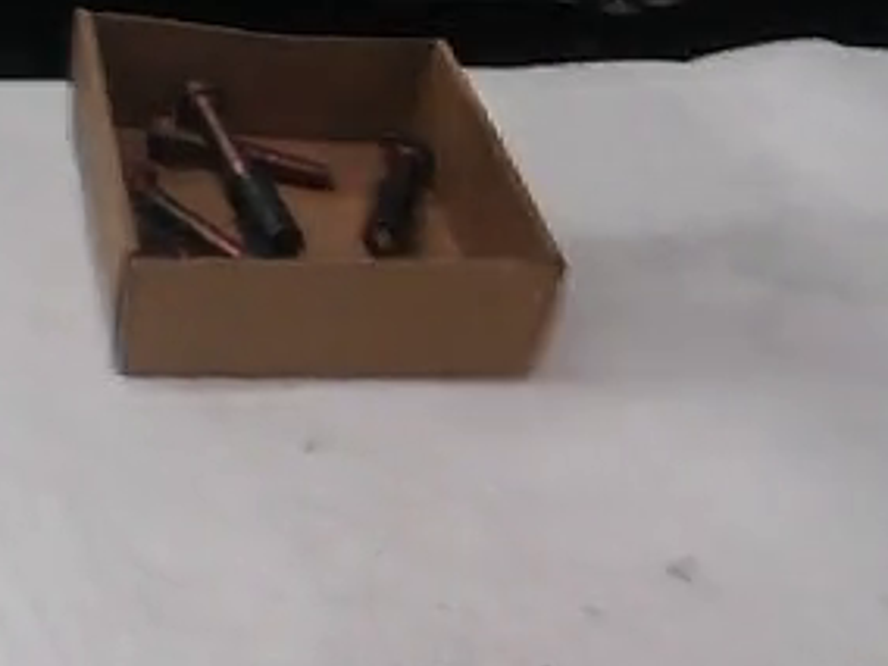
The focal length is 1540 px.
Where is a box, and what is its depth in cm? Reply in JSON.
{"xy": [333, 317], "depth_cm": 50.4}
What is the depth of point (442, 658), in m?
0.442
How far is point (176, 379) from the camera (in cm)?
50.8
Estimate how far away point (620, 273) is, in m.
0.612
